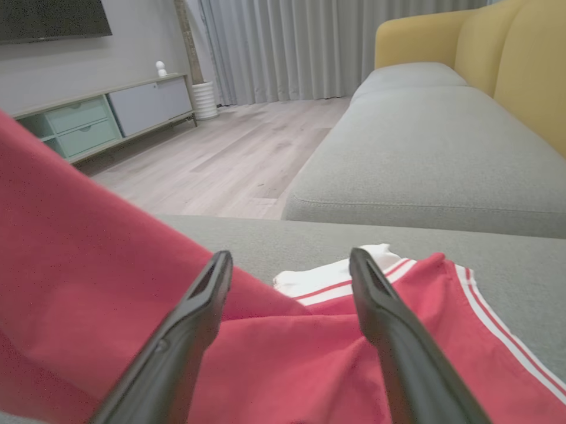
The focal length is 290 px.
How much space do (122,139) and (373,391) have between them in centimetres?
250.5

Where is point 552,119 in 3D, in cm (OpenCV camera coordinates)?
(67.3, -23.2, 71.0)

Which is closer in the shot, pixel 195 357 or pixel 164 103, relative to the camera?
pixel 195 357

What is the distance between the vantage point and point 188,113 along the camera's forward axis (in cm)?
289.9

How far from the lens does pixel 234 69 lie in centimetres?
373.8

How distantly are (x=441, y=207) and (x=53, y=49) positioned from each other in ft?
8.944

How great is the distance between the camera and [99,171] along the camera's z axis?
215.9 cm

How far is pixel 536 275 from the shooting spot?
0.267 metres

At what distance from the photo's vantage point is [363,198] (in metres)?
0.533

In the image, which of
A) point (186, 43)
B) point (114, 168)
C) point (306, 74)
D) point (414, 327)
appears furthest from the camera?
point (306, 74)

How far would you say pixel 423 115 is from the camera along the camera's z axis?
863mm

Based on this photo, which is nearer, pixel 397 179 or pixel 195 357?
pixel 195 357

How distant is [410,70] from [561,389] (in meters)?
2.136

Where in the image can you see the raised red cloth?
(26,235)

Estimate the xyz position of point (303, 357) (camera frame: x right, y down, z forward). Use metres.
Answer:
(0.014, 0.096, 0.182)

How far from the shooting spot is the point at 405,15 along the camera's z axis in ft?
9.592

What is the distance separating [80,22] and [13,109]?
82.0 cm

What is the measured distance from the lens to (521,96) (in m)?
0.933
